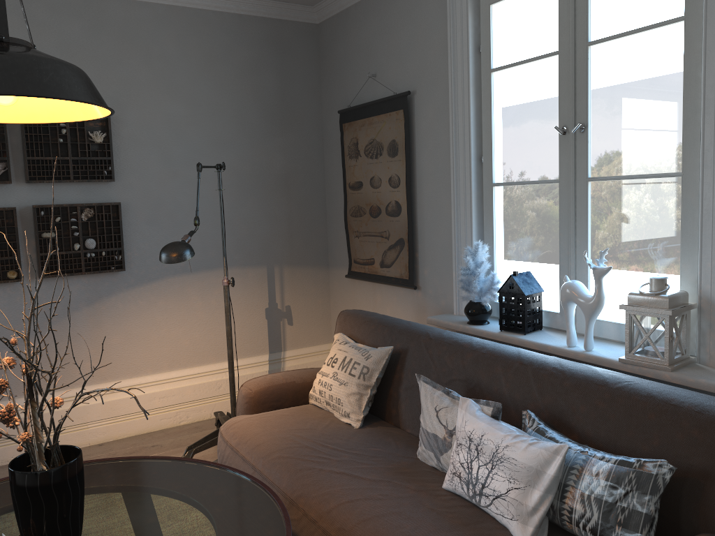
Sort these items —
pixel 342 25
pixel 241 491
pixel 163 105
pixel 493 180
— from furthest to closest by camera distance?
pixel 342 25, pixel 163 105, pixel 493 180, pixel 241 491

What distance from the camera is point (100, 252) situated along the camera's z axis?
3.71m

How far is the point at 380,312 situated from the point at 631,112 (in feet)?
6.70

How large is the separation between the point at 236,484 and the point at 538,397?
105 cm

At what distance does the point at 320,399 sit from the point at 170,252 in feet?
3.19

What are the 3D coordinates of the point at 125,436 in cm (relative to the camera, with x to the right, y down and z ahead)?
(-143, 107, 383)

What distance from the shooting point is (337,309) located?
450 centimetres

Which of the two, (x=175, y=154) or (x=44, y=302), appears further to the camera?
(x=175, y=154)

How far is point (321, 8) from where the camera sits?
421cm

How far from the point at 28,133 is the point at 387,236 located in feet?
6.97

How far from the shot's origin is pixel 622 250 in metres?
2.52

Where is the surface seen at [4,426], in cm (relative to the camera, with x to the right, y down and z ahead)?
(-198, 91, 347)

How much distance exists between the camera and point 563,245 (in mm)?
2765

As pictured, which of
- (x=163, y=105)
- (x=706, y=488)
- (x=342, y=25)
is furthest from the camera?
(x=342, y=25)

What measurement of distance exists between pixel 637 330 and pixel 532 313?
592 mm

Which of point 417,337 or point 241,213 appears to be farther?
point 241,213

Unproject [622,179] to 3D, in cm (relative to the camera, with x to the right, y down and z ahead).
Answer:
(107, -34, 249)

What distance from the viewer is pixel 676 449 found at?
168cm

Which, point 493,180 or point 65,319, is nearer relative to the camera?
point 493,180

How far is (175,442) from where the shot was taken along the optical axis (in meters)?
3.72

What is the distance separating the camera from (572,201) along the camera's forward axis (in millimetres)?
2693

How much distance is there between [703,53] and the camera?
212cm

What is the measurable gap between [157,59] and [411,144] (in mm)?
1662
